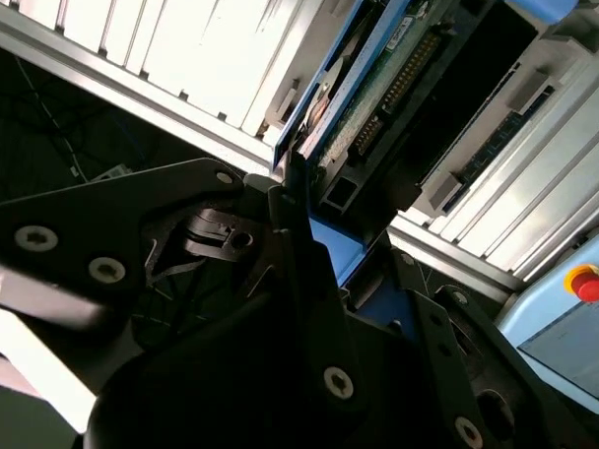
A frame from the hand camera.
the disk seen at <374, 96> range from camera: 0.128 metres
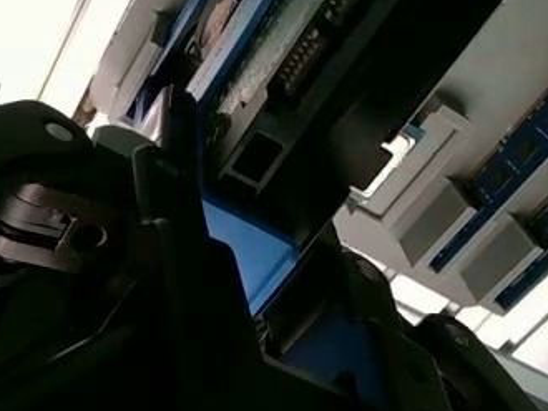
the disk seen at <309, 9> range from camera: 0.130 metres
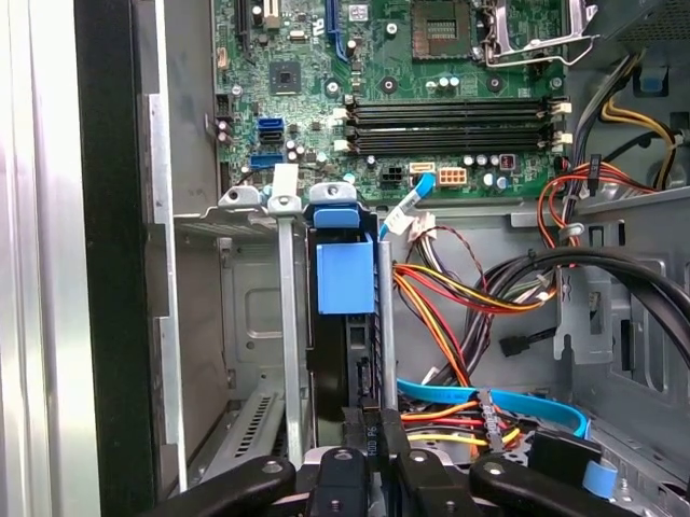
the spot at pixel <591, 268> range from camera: 0.262 metres
